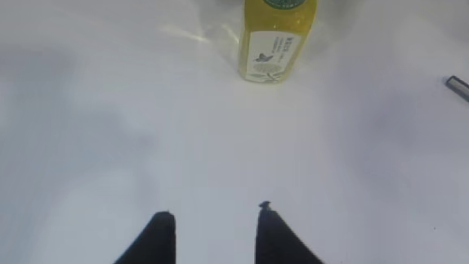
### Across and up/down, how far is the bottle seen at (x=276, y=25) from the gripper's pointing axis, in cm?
5.3 centimetres to the right, 3.7 centimetres up

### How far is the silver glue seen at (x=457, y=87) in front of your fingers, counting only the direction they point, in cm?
about 33.9 centimetres

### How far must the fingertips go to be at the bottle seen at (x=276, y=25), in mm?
about 253 millimetres

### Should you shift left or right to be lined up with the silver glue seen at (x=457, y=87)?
right

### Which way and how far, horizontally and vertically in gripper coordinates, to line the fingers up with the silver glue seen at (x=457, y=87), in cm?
27.2 centimetres to the right, 4.0 centimetres down

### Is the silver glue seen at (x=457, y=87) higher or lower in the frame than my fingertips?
higher

